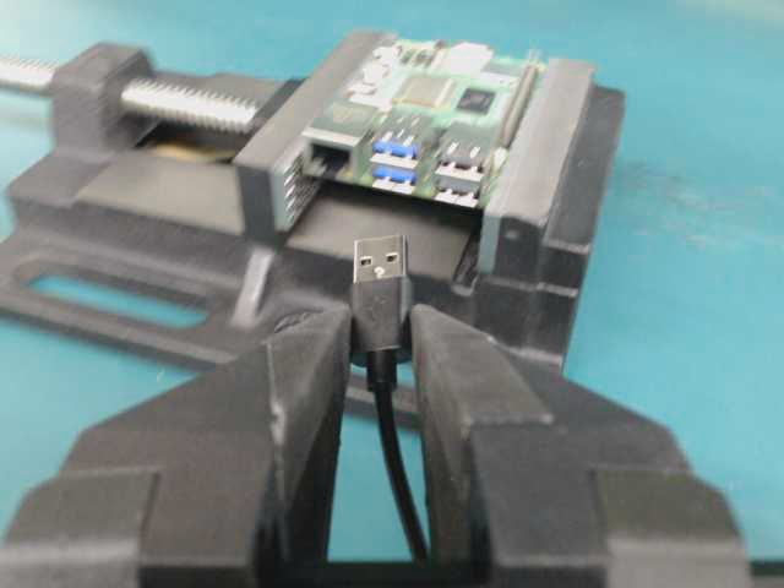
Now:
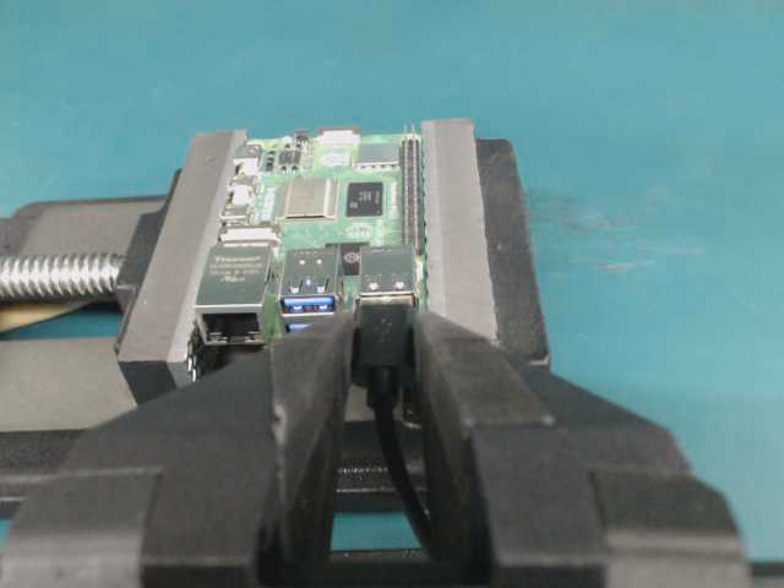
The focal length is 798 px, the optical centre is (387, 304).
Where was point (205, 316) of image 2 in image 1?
[310, 145]
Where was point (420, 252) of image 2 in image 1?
[507, 147]
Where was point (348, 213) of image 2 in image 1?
[457, 108]
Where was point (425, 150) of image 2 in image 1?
[544, 76]
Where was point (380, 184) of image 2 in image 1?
[494, 93]
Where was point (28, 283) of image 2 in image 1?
[183, 110]
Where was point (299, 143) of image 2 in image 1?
[436, 49]
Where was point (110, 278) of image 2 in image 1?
[247, 122]
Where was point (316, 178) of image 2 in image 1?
[441, 77]
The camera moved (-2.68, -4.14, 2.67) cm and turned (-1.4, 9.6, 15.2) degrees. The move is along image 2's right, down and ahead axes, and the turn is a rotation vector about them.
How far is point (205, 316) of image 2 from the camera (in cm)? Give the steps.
Same point in image 1: (310, 145)
Lens distortion: small
Without the rotation = (310, 145) rotated by (1.4, -9.6, -15.2) degrees = (128, 164)
Parallax in y = 164 - 316 = -152 px
Pixels from centre = 164 - 304 = -140 px
Depth = (focal length * move down - pixels from centre * move ahead) / parallax = (798 * (-4.14) - (-140) * 2.67) / (-152) = (-3303.72 - (-373.8)) / (-152) = -2929.92 / (-152) = 19.3 cm
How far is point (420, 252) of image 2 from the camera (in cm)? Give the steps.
Same point in image 1: (507, 147)
Lens distortion: small
Without the rotation = (507, 147) rotated by (1.4, -9.6, -15.2) degrees = (326, 120)
Parallax in y = 120 - 252 = -132 px
Pixels from centre = 120 - 304 = -184 px
Depth = (focal length * move down - pixels from centre * move ahead) / parallax = (798 * (-4.14) - (-184) * 2.67) / (-132) = (-3303.72 - (-491.28)) / (-132) = -2812.44 / (-132) = 21.3 cm
